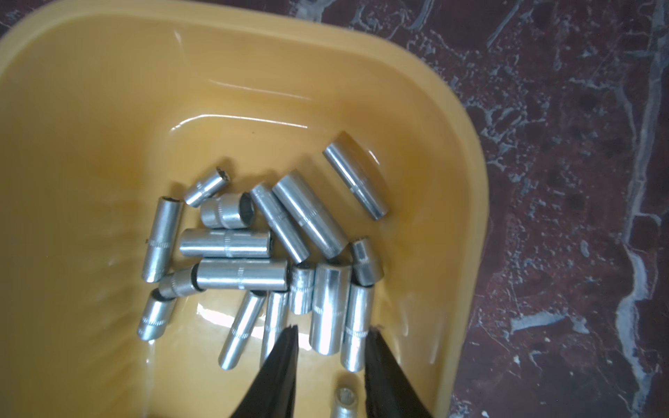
- Euclidean distance the spot at pixel column 430, row 93 to the spot at pixel column 362, row 316 (centimetres): 11.1
- nearest pick (the spot at pixel column 430, row 93, the spot at pixel column 280, row 199): spot at pixel column 430, row 93
- estimated depth of the spot at pixel column 406, row 225 (centimetres): 12.2
- range the spot at pixel column 149, row 301 to the spot at pixel column 350, row 384 (centimetres): 12.9
